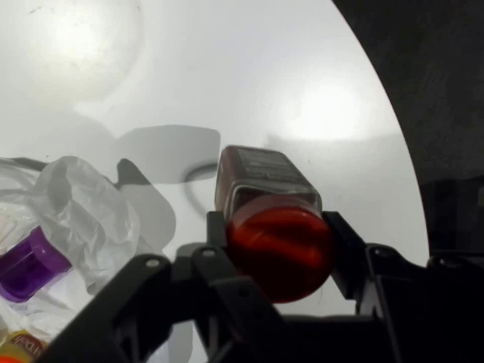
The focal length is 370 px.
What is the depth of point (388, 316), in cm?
8.8
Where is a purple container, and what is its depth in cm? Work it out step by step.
Pixel: (24, 268)
Opposite edges: (11, 248), (41, 287)
Size in the image = √((41 - 11)² + (287 - 248)²) = 49 px
True size ≈ 4.1 cm
Distance from the camera = focal length · true size / size in the image = 370 · 4.1 / 49 = 31.0 cm
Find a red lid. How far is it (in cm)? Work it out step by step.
Pixel: (280, 237)
Opposite edges: (243, 206), (321, 284)
Size in the image = √((321 - 243)² + (284 - 206)²) = 110 px
True size ≈ 4.3 cm
Distance from the camera = focal length · true size / size in the image = 370 · 4.3 / 110 = 14.5 cm
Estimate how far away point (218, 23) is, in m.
0.302
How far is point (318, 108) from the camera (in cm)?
32.1
